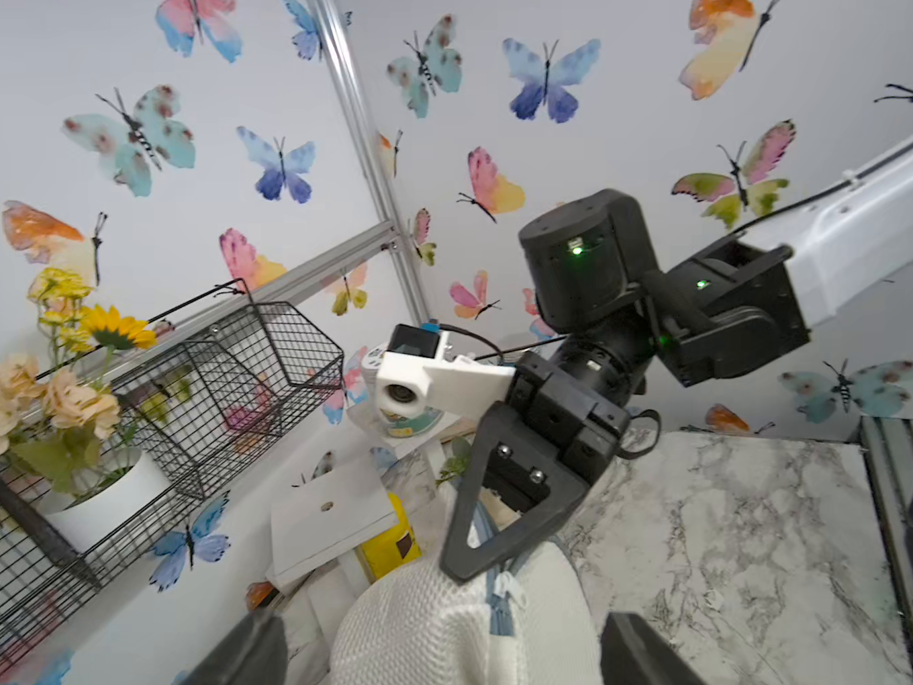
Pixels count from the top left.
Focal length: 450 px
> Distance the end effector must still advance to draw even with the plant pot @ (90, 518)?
23.1 cm
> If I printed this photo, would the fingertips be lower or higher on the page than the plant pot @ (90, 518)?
lower
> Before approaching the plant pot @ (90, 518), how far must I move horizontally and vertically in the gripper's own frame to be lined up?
29.7 cm to the left, 18.7 cm down
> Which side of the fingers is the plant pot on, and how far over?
29.7 cm to the left
